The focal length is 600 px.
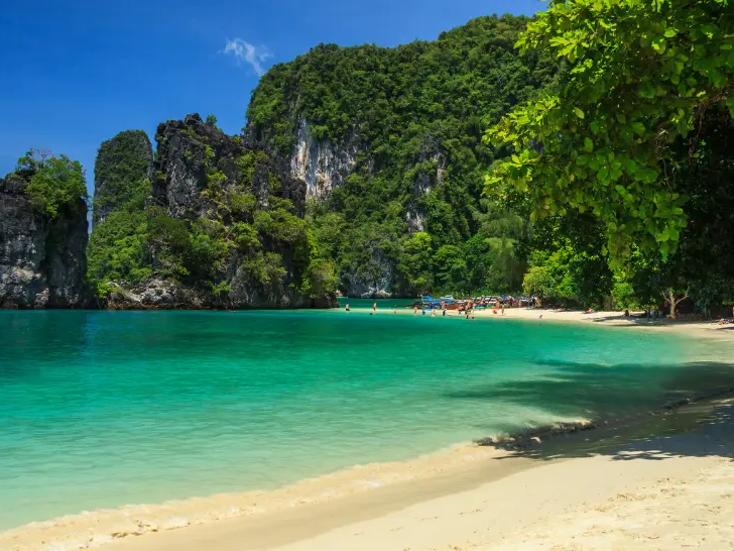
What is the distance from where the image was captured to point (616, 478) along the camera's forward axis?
669 cm

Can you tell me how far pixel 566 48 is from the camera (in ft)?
23.6

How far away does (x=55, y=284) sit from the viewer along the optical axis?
2546 inches

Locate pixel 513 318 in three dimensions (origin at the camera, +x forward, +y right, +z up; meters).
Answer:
(56.57, 13.71, -4.01)

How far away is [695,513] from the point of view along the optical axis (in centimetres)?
498

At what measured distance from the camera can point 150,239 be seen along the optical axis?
230ft

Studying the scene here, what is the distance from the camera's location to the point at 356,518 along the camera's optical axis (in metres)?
5.96

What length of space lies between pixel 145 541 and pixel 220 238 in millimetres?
68762

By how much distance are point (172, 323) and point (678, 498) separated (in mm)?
45222

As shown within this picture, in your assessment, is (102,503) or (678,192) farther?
(678,192)

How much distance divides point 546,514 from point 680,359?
18108 millimetres

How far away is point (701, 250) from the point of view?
1057cm

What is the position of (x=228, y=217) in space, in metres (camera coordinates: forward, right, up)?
(73.98, -16.97, 7.09)

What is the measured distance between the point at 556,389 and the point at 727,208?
20.7ft

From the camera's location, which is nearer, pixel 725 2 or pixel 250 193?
pixel 725 2

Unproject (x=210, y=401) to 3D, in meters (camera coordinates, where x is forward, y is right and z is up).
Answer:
(13.68, -3.55, -2.84)

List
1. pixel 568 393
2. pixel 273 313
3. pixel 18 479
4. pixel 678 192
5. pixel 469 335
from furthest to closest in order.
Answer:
pixel 273 313
pixel 469 335
pixel 568 393
pixel 678 192
pixel 18 479

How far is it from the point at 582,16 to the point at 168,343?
2708cm

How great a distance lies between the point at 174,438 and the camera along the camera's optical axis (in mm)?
9849

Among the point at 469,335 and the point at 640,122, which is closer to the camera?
the point at 640,122

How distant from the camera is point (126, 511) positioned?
6384 mm

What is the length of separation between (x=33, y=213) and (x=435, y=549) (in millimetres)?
66484

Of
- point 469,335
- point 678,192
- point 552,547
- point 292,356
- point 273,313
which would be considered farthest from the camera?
point 273,313
